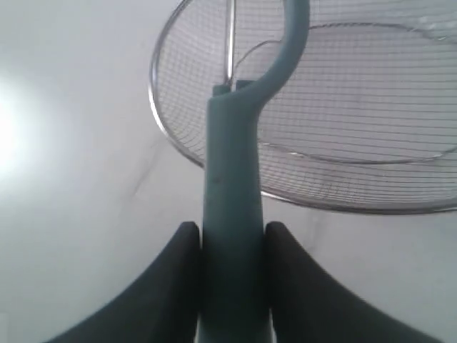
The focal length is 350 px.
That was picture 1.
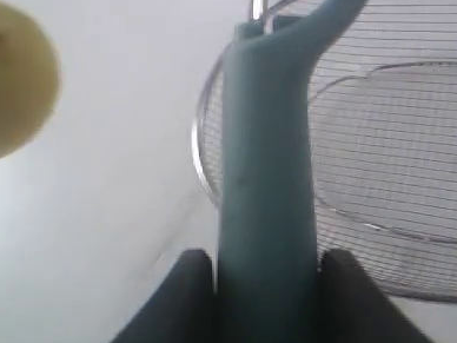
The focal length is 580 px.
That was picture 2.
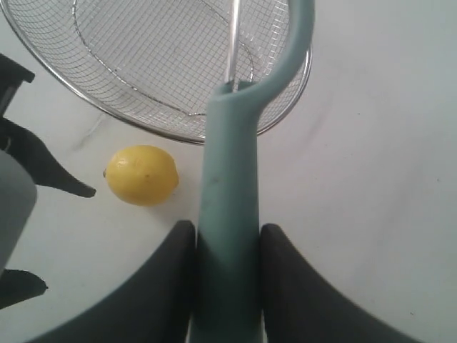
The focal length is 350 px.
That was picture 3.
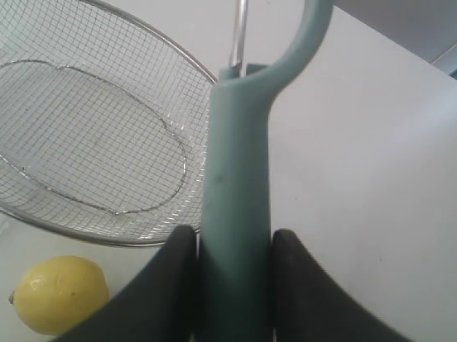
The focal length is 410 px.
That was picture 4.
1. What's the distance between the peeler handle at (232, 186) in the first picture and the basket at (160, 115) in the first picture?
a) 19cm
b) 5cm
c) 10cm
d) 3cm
a
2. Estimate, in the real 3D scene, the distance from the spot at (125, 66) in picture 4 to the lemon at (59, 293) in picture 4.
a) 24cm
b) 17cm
a
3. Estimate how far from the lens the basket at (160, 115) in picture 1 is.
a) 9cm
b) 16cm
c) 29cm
c
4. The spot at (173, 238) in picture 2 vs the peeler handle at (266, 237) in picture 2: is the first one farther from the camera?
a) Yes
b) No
a
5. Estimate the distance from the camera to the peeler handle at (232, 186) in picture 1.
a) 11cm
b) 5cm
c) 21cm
a
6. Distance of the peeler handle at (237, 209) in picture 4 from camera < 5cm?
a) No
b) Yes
a
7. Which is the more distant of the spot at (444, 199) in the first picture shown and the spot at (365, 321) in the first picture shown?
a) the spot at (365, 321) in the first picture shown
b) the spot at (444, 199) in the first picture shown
b
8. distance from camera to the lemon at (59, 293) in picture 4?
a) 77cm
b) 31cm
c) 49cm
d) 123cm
b
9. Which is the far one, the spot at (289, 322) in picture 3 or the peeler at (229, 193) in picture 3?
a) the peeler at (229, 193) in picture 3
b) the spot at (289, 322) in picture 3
a
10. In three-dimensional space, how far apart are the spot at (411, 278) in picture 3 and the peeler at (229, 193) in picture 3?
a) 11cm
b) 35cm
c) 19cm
b
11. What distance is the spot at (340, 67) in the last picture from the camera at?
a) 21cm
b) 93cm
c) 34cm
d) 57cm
d
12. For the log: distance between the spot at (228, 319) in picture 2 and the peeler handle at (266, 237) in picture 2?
2cm
